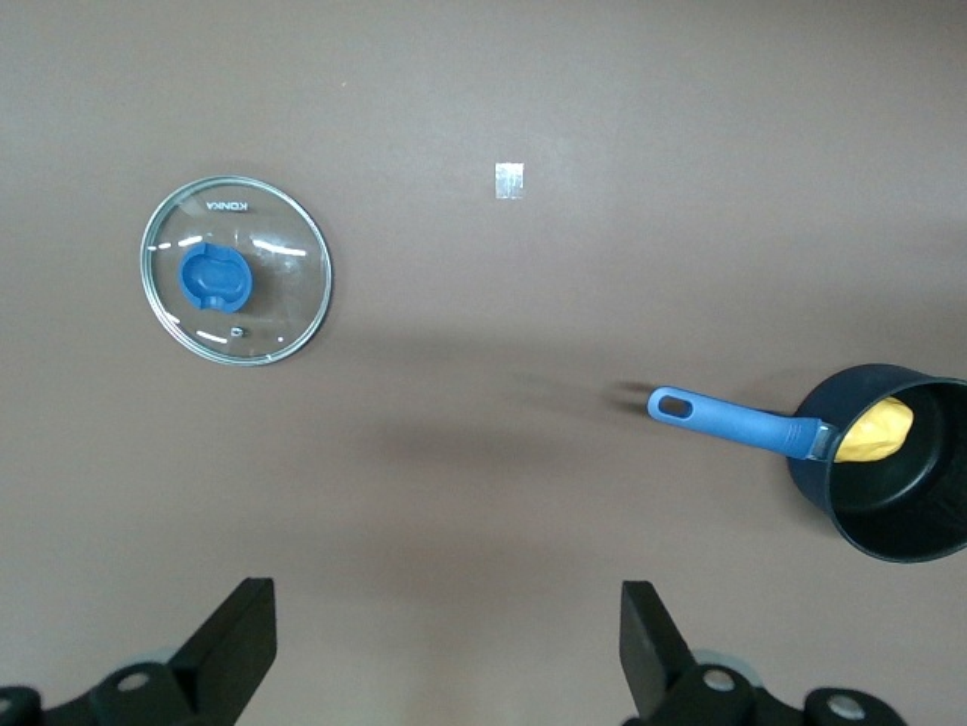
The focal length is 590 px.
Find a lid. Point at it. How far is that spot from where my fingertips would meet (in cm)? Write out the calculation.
Where the fingertips would meet: at (451, 591), depth ≈ 16.4 cm
Lid: at (236, 271), depth ≈ 48.6 cm
Forward = object depth - fingertip depth = 48.6 - 16.4 = 32.2 cm
Right of the fingertips ≈ -19.9 cm
Down from the fingertips ≈ -14.4 cm
Distance = sqrt(forward^2 + right^2 + down^2) = sqrt(32.2^2 + (-19.9)^2 + (-14.4)^2) = 40.5 cm
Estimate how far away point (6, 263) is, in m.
0.527
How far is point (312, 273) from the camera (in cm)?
53.0
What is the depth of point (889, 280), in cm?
53.5
